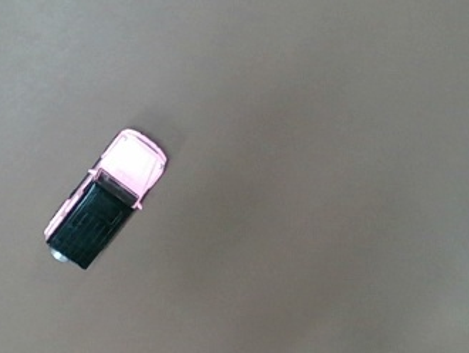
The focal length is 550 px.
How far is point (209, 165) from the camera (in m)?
0.510
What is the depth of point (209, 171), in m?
0.512
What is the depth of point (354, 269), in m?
0.555
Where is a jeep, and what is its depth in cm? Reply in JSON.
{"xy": [105, 199], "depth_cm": 47.0}
